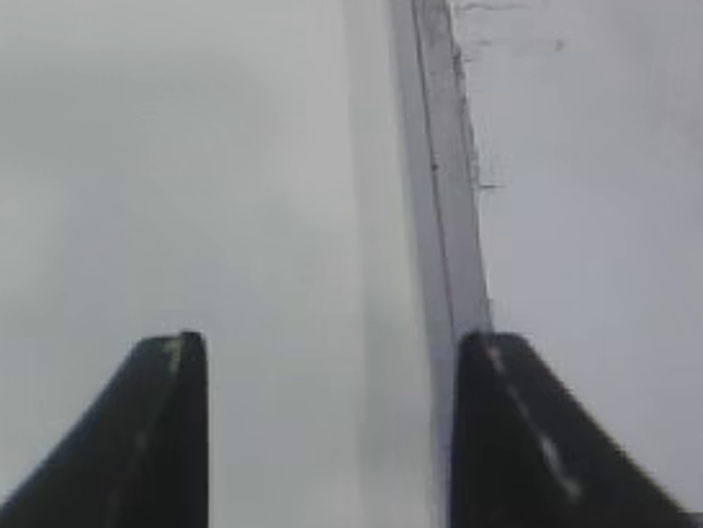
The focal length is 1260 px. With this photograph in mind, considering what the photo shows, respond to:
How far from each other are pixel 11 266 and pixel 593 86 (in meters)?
0.17

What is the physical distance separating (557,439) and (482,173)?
10.37 inches

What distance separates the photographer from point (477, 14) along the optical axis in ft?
1.27

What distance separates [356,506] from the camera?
0.31 metres

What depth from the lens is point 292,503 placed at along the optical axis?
1.030ft

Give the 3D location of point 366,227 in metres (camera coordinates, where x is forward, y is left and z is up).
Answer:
(0.353, -0.004, 0.010)

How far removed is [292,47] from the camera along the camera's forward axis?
1.276ft

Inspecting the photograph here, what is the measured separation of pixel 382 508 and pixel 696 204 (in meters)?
0.12

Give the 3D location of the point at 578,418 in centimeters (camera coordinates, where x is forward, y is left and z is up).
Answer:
(10.3, -1.8, -1.2)

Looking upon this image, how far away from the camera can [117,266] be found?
0.35m

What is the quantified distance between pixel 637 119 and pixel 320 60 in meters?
0.10

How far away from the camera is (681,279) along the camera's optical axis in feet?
1.10

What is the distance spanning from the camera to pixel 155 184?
0.36m

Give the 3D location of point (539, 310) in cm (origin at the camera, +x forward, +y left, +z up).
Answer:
(33.5, -4.9, -1.2)

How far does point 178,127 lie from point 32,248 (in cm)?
5.6

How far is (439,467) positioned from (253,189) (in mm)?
96

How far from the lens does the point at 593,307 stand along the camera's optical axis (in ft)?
1.10

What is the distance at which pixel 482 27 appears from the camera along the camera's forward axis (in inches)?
15.19
